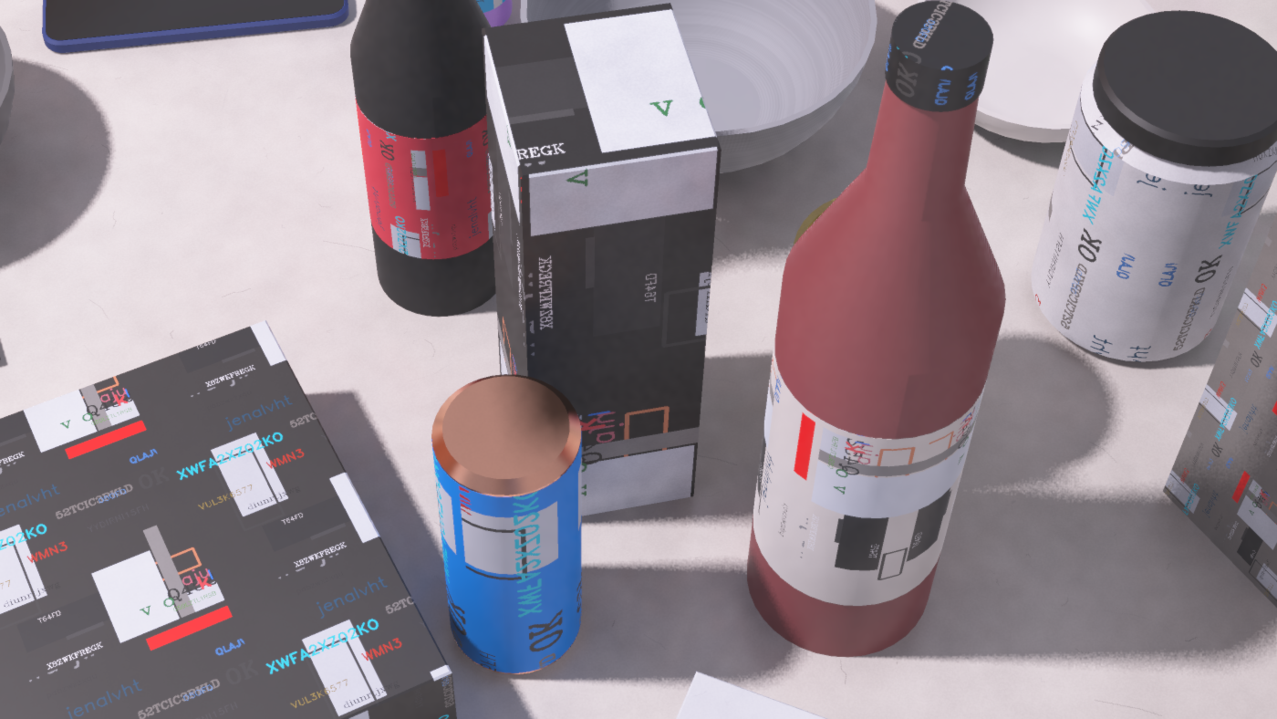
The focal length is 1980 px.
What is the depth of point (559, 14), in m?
0.973
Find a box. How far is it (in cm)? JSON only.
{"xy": [606, 236], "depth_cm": 69.7}
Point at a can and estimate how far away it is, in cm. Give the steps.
Position in the image: (510, 520)
Endpoints: (440, 524), (580, 524)
Span in pixels = 580 - 440 = 140 px
True span ≈ 5.1 cm
Depth = focal length * true span / span in pixels = 1980 * 5.1 / 140 = 72.1 cm
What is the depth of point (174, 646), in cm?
73.1
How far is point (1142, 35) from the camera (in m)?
0.819
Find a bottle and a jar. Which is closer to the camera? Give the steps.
Bottle: at (880, 360), depth ≈ 64.8 cm
Jar: at (1158, 185), depth ≈ 80.0 cm
Compare the depths: 64.8 < 80.0
Closer to the camera: bottle
